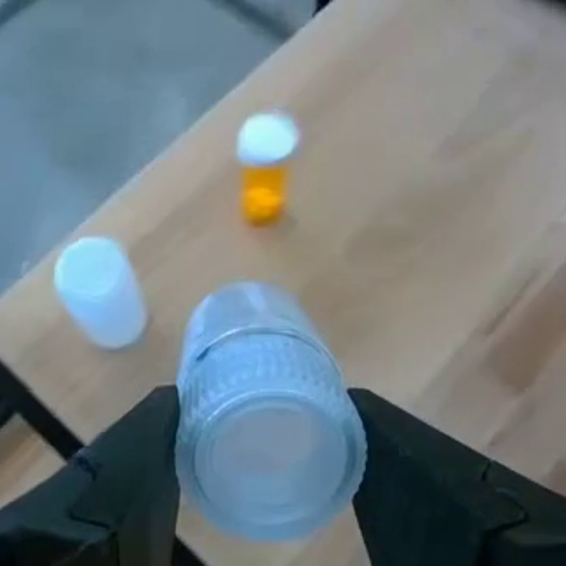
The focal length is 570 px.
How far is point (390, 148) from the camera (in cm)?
32.8
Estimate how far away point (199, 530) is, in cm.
25.7
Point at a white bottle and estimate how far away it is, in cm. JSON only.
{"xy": [101, 295], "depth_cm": 23.3}
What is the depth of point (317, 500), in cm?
9.4
